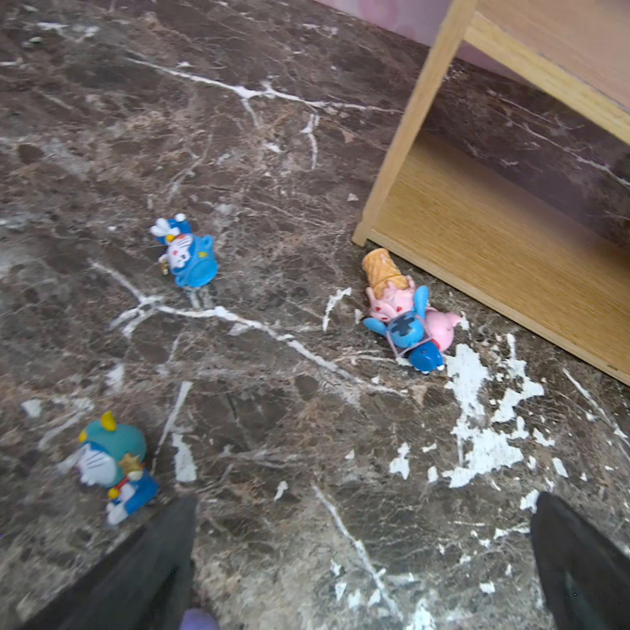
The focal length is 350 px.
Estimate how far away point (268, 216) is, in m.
0.29
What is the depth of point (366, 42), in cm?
43.7
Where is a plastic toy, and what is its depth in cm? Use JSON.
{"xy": [112, 451], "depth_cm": 17.3}
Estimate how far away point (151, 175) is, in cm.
27.4
